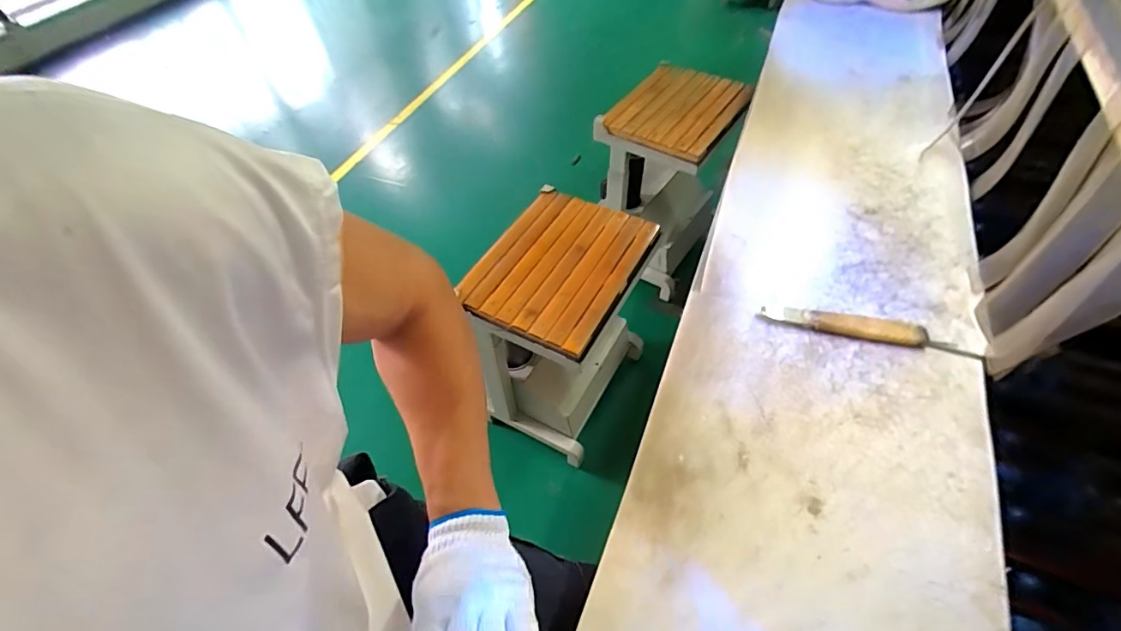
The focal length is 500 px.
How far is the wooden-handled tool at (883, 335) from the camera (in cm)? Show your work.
Edge pixels: (755, 315), (980, 353)
Physical size across the line of sight ≈ 24.4 cm
Size in the image = √((980 - 755)² + (353 - 315)²) = 228 px
Distance = focal length · physical size / size in the image = 500 · 24.4 / 228 = 53.5 cm
